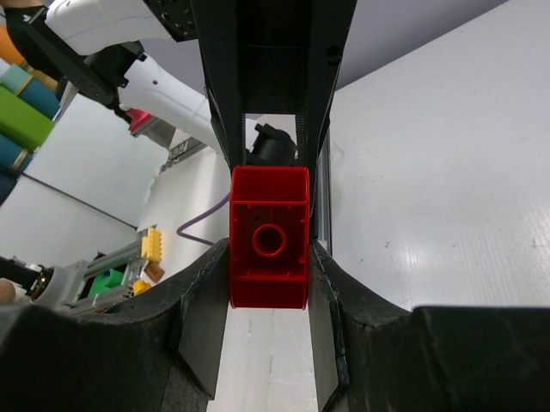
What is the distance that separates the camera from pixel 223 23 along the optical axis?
15.2cm

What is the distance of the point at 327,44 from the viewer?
15.8 cm

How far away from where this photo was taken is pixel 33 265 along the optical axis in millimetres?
916

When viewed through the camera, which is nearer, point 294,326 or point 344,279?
point 344,279

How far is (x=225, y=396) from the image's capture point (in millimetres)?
485

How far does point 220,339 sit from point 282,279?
32mm

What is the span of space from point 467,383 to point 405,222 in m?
0.454

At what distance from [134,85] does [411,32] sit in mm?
520

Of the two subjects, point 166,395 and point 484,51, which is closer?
point 166,395

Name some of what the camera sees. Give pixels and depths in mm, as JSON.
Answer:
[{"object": "red lego", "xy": [268, 238], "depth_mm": 136}]

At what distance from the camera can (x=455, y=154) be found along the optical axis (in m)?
0.463

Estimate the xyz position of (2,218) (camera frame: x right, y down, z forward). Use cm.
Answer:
(-161.4, 8.1, 192.3)

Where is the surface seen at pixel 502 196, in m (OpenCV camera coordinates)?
(0.260, -0.009, 0.395)

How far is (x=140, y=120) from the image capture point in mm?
1391

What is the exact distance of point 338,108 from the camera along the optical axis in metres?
0.683

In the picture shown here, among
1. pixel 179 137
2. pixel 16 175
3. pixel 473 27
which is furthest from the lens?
pixel 16 175

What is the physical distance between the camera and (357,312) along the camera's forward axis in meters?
0.070

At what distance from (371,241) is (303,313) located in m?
0.140
